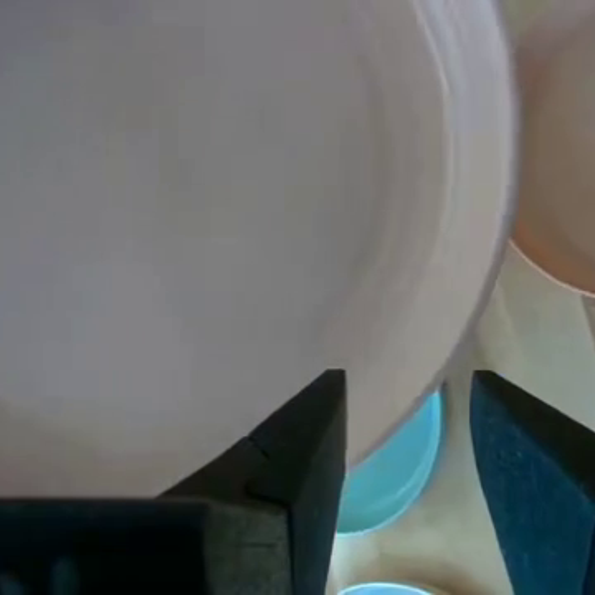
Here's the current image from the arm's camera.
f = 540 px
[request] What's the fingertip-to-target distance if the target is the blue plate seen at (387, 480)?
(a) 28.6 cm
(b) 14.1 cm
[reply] a
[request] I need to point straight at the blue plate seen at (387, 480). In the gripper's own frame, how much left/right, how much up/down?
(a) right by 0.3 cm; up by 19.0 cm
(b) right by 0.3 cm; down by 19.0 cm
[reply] b
